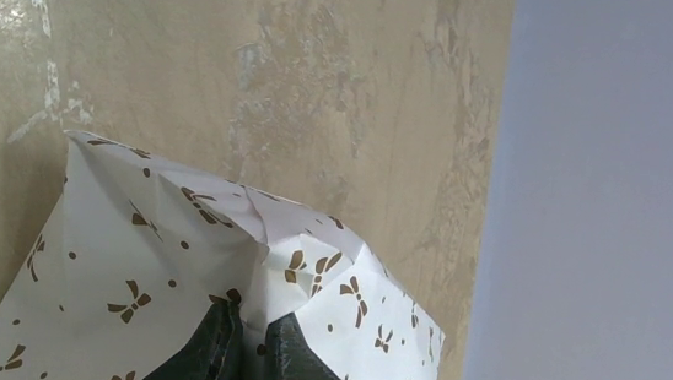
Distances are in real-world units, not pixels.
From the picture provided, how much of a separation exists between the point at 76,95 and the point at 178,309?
0.10 m

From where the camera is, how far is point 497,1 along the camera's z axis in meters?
0.47

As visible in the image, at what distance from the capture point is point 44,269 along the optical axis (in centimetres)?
18.2

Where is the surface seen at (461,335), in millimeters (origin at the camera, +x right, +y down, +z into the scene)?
(135, 160, 587)

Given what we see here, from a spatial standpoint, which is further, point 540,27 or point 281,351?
point 540,27

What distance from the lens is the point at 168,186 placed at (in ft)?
0.51

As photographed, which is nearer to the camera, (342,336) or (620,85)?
(342,336)

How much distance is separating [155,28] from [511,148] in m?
0.41

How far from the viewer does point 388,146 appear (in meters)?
0.39

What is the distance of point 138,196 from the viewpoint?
0.16 metres

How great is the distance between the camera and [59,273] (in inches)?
7.03

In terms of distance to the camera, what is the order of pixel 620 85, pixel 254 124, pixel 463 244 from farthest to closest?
pixel 463 244
pixel 620 85
pixel 254 124

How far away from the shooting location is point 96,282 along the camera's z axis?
6.76 inches

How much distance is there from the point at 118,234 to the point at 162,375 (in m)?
0.10

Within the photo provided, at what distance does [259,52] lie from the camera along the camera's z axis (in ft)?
0.91

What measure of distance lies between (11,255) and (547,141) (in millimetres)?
474

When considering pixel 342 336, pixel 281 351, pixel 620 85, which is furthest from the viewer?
pixel 620 85

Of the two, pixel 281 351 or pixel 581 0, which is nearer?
pixel 281 351

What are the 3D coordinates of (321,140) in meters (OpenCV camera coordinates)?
(-0.010, -0.030, 0.330)

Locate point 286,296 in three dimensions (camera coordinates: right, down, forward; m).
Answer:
(-0.014, 0.030, 0.149)

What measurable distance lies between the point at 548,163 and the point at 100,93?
44.0cm

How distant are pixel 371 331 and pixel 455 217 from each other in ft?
1.08

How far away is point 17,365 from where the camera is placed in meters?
0.18
